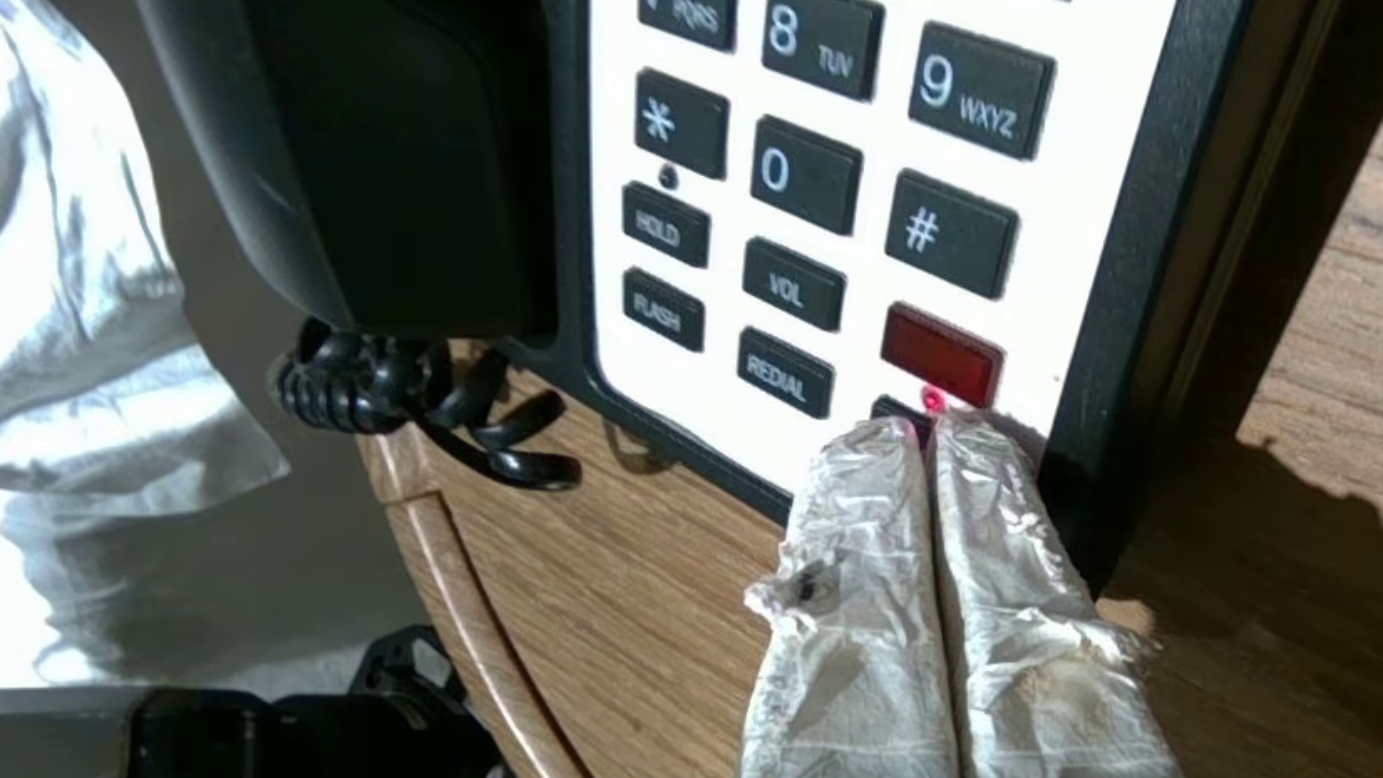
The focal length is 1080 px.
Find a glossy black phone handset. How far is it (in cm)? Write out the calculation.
Position in the image: (374, 112)
Edge pixels: (188, 125), (550, 125)
Size in pixels = 550 - 188 = 362 px
Physical size ≈ 4.6 cm
Depth = focal length * physical size / size in pixels = 1080 * 4.6 / 362 = 13.7 cm
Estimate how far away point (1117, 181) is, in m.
0.103
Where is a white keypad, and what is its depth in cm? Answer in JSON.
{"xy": [789, 245], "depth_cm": 13.5}
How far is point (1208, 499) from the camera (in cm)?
13.9
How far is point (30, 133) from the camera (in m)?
0.445
